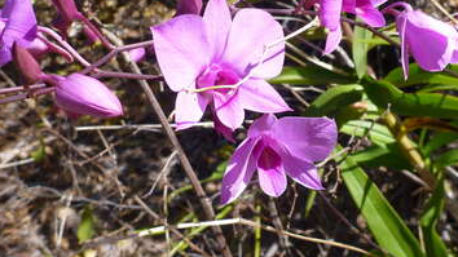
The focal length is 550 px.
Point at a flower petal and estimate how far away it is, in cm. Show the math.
Location: (181, 51)
Edges: (179, 91), (183, 16)
Apparent size = √((183 - 179)² + (91 - 16)²) = 75 px
Real size ≈ 2.4 cm
Distance = focal length × real size / apparent size = 550 × 2.4 / 75 = 17.6 cm
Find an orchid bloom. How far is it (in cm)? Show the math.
Location: (221, 63)
Edges: (154, 43), (289, 107)
Apparent size = √((289 - 154)² + (107 - 43)²) = 149 px
Real size ≈ 5.0 cm
Distance = focal length × real size / apparent size = 550 × 5.0 / 149 = 18.5 cm
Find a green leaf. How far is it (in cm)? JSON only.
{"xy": [422, 102], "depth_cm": 28.9}
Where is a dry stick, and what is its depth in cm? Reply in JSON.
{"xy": [432, 0], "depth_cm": 24.8}
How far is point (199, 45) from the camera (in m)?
0.181
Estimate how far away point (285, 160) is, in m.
0.199
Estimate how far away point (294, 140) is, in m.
0.188
